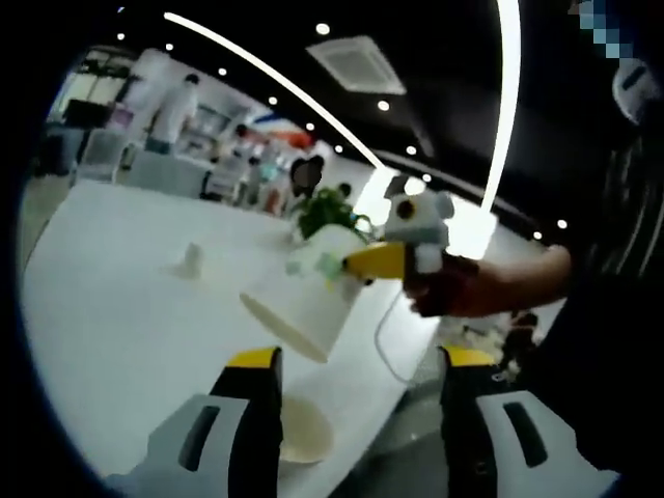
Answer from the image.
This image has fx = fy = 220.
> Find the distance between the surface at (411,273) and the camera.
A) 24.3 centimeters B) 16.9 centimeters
B
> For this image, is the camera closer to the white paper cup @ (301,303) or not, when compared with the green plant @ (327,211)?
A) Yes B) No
A
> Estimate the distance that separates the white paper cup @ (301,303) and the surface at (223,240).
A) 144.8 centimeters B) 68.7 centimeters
B
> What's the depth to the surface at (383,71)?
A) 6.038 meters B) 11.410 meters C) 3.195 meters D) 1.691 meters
D
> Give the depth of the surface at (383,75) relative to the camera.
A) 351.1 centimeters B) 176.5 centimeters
B
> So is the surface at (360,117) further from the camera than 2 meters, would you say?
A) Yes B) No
A
